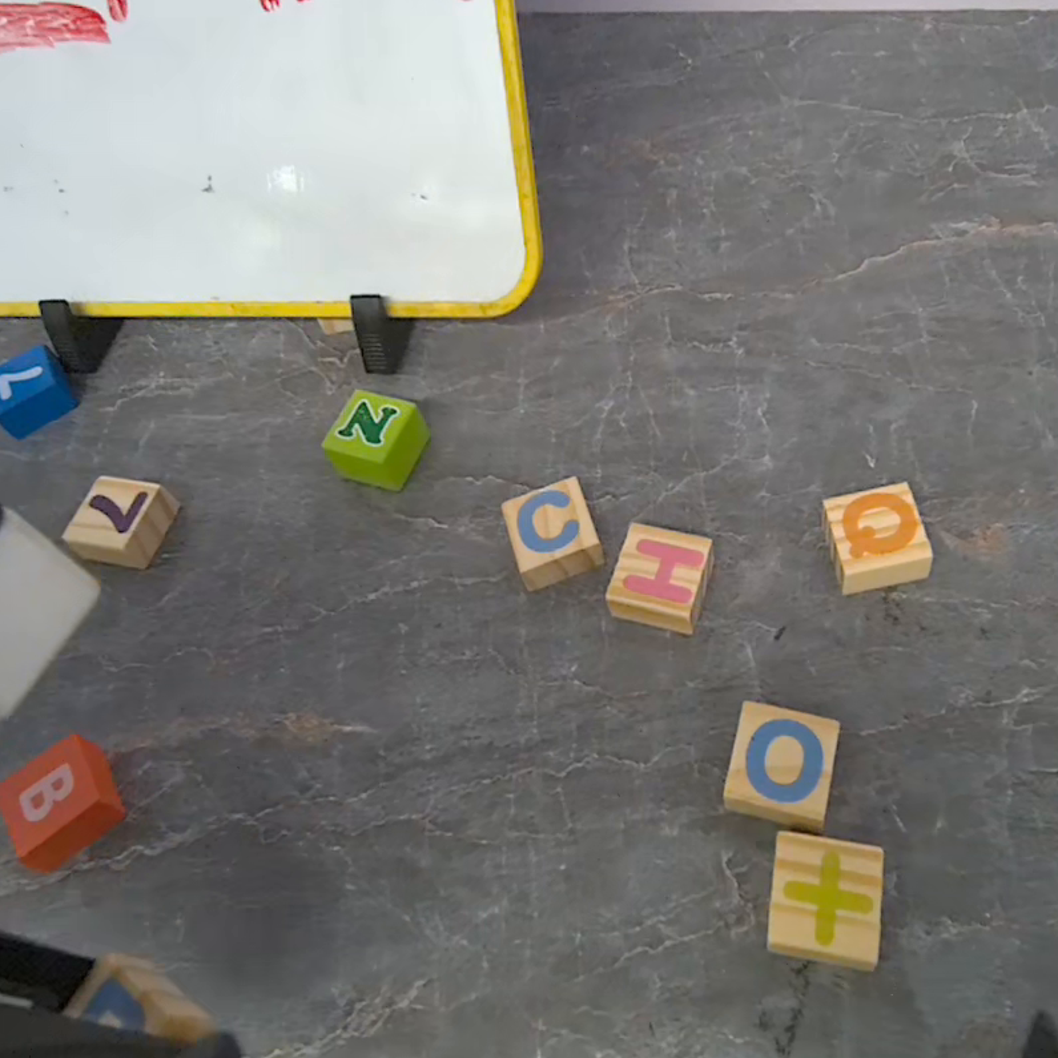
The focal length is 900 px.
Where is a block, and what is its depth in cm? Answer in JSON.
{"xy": [876, 526], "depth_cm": 30.4}
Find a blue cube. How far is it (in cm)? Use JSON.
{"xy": [24, 387], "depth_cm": 39.0}
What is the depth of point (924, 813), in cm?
27.0
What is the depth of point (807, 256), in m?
0.392
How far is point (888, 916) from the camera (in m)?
0.257
